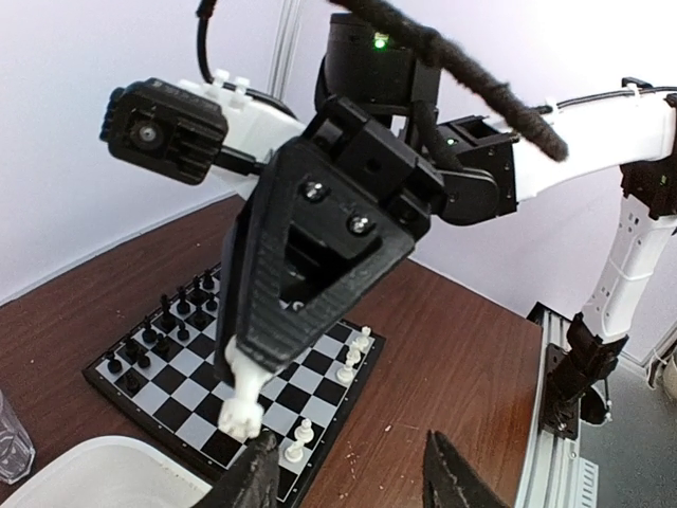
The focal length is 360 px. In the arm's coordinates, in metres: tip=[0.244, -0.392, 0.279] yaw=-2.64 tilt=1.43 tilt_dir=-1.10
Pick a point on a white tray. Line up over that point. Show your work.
White tray: pixel (111, 471)
Spot straight below the gripper: below the image
Offset right in the image ≈ -0.167 m
Offset up in the image ≈ 0.043 m
Image right, in the arm's axes = (cos(yaw), sin(yaw)) = (cos(-2.64), sin(-2.64)) = (-0.877, -0.481)
Image up, in the arm's axes = (-sin(yaw), cos(yaw)) = (0.481, -0.877)
Move = offset right · image right + offset up · image up = -0.167 · (-0.877, -0.481) + 0.043 · (0.481, -0.877) = (0.167, 0.043) m
Goal = tip + move = (0.244, -0.392) + (0.167, 0.043) = (0.411, -0.349) m
Length of the move = √(0.167² + 0.043²) = 0.172 m
Lined up to begin with (within 0.02 m)? 0.172 ≥ 0.02, so no
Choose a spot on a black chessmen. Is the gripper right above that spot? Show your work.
Black chessmen: pixel (113, 365)
Spot straight below the gripper: below the image
Offset right in the image ≈ -0.223 m
Offset up in the image ≈ 0.165 m
Image right, in the arm's axes = (cos(yaw), sin(yaw)) = (cos(-2.64), sin(-2.64)) = (-0.877, -0.481)
Image up, in the arm's axes = (-sin(yaw), cos(yaw)) = (0.481, -0.877)
Move = offset right · image right + offset up · image up = -0.223 · (-0.877, -0.481) + 0.165 · (0.481, -0.877) = (0.275, -0.037) m
Goal = tip + move = (0.244, -0.392) + (0.275, -0.037) = (0.519, -0.429) m
Length of the move = √(0.275² + (-0.037)²) = 0.277 m
Lined up (within 0.02 m)? 0.277 ≥ 0.02, so no
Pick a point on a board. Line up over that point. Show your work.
Board: pixel (175, 397)
Spot straight below the gripper: below the image
Offset right in the image ≈ -0.141 m
Offset up in the image ≈ 0.153 m
Image right, in the arm's axes = (cos(yaw), sin(yaw)) = (cos(-2.64), sin(-2.64)) = (-0.877, -0.481)
Image up, in the arm's axes = (-sin(yaw), cos(yaw)) = (0.481, -0.877)
Move = offset right · image right + offset up · image up = -0.141 · (-0.877, -0.481) + 0.153 · (0.481, -0.877) = (0.197, -0.066) m
Goal = tip + move = (0.244, -0.392) + (0.197, -0.066) = (0.441, -0.458) m
Length of the move = √(0.197² + (-0.066)²) = 0.208 m
Lined up to begin with (within 0.02 m)? 0.208 ≥ 0.02, so no
